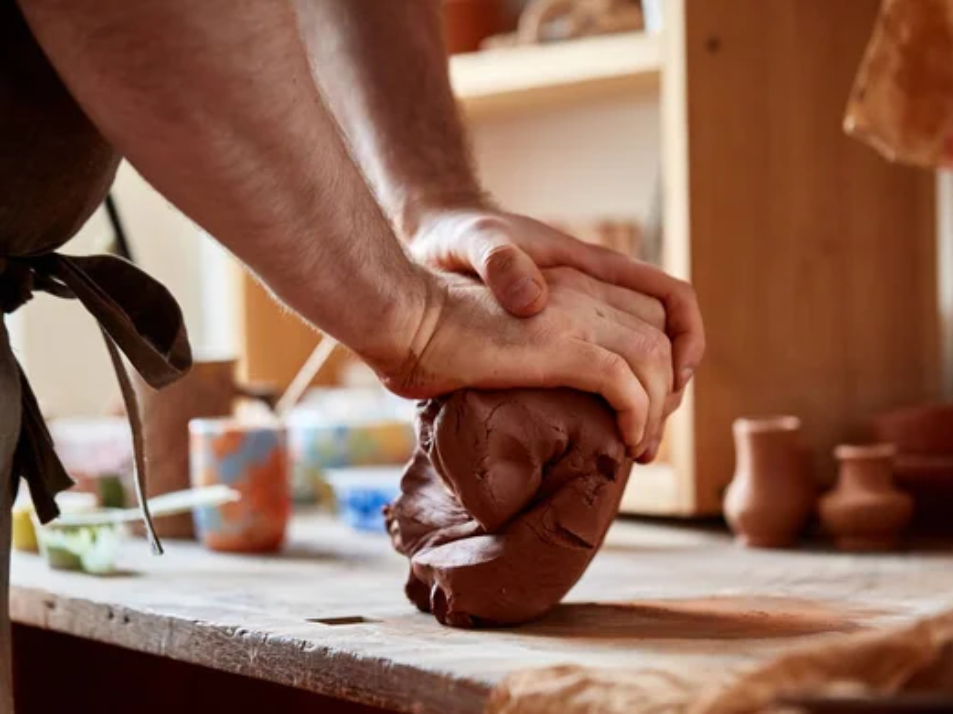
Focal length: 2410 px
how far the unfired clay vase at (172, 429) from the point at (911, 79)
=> 2.2 feet
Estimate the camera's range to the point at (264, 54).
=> 4.4 feet
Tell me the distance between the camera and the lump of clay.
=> 4.9 feet
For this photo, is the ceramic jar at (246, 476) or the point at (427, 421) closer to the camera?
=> the point at (427, 421)
